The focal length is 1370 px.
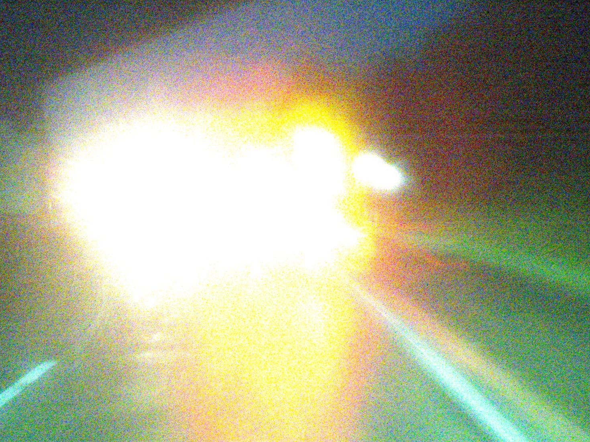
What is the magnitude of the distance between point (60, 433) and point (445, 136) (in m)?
47.0

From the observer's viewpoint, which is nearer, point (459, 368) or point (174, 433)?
point (174, 433)

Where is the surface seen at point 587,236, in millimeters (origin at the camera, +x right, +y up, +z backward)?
(6200, -315, -29130)

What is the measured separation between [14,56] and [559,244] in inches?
651

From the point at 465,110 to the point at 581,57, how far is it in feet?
51.4

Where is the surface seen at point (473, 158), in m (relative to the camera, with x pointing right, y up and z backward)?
(7.16, 2.50, -55.17)

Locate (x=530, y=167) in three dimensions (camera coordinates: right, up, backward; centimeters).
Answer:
(806, 184, -4710)

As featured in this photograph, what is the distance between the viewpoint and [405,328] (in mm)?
15747

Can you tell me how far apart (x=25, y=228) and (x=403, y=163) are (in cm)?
1780

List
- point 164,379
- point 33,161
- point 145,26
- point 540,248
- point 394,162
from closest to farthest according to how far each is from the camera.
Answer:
point 164,379 < point 540,248 < point 145,26 < point 33,161 < point 394,162

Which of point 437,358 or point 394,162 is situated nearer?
point 437,358

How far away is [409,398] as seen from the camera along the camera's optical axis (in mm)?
10168

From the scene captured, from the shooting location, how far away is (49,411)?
9.52 metres

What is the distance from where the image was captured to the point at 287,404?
9.82 m

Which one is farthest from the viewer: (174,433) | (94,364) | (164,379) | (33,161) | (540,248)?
(33,161)

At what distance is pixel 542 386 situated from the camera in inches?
400

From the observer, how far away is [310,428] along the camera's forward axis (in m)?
9.06

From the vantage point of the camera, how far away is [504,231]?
33.2 meters

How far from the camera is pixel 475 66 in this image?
174 feet

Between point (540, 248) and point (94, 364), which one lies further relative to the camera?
point (540, 248)

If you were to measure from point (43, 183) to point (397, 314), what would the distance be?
2799 centimetres

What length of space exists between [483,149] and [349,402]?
45599 millimetres

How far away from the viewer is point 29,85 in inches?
1720
